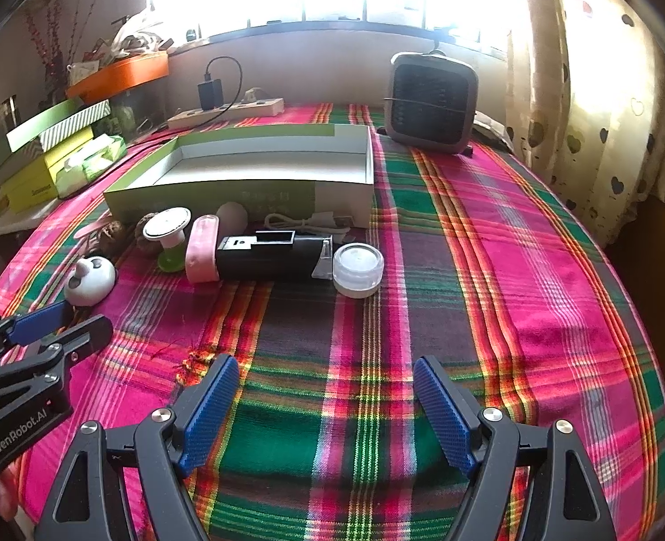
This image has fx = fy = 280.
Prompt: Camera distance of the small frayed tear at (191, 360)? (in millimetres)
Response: Its depth is about 119 mm.

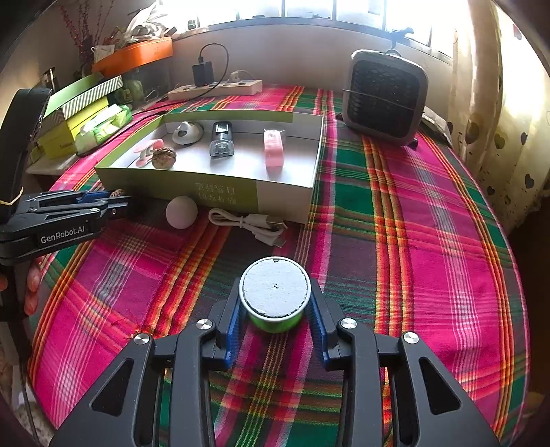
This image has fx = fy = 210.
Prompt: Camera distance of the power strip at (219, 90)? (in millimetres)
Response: Its depth is about 414 mm.

